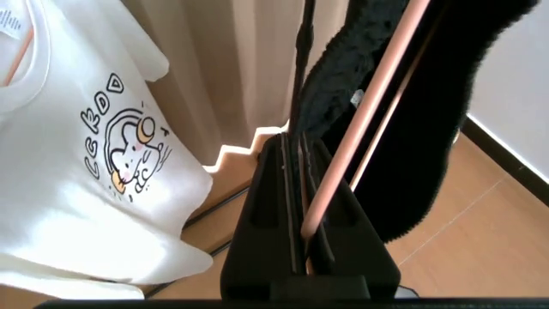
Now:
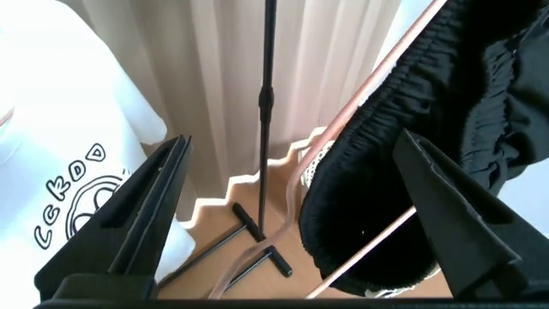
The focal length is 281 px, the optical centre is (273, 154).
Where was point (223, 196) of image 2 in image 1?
[248, 146]
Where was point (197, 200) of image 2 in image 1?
[222, 146]
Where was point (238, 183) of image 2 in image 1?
[264, 134]
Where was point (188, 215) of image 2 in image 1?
[212, 160]
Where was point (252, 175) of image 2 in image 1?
[279, 127]
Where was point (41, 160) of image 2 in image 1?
[71, 88]
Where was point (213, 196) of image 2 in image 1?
[238, 145]
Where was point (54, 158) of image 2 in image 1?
[81, 88]
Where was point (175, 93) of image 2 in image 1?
[205, 31]
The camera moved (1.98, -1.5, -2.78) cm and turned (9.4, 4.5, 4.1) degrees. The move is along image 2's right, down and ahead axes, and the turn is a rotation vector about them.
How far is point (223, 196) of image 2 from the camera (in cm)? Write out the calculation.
In image 1: (248, 146)
Lens distortion: small
Corrected for the turn = (248, 146) rotated by (-9.4, -4.5, -4.1) degrees = (226, 195)
Disparity in x = 226 - 223 = 3 px, too small to triangulate
Estimated depth ≈ 130.5 cm
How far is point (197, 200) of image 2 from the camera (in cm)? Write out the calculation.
In image 1: (222, 146)
Lens distortion: small
Corrected for the turn = (222, 146) rotated by (-9.4, -4.5, -4.1) degrees = (199, 197)
Disparity in y = 197 - 200 = -3 px, too small to triangulate
Estimated depth ≈ 119.7 cm
